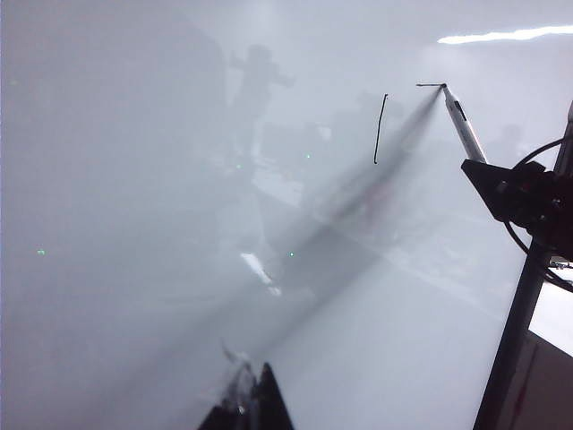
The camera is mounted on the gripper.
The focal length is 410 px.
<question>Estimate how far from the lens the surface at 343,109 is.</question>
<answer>34.8 centimetres</answer>
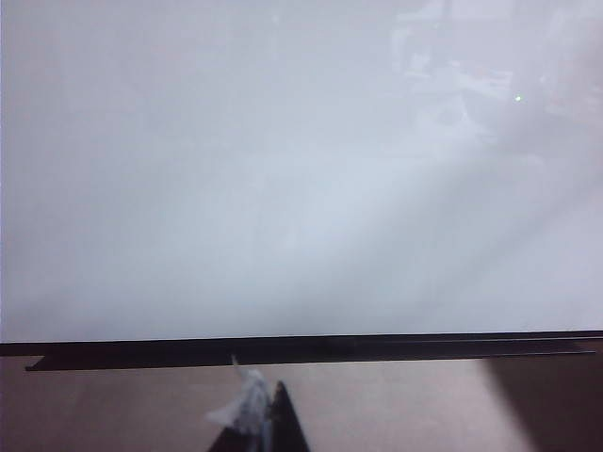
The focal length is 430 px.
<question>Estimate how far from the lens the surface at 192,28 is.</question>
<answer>35.5 centimetres</answer>
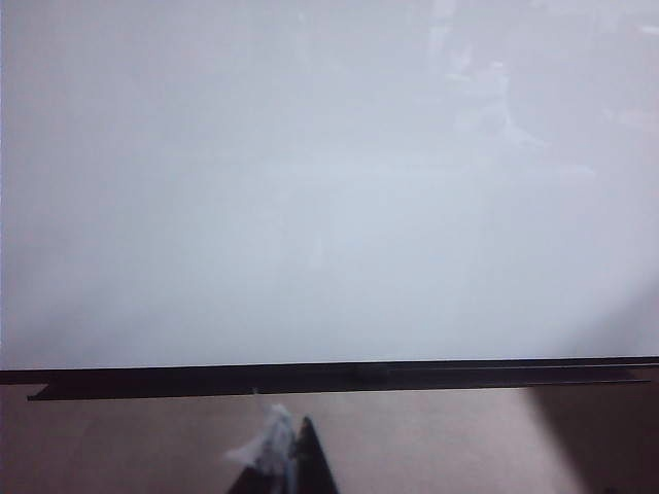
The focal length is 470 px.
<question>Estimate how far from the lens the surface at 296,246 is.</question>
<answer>43.1 centimetres</answer>
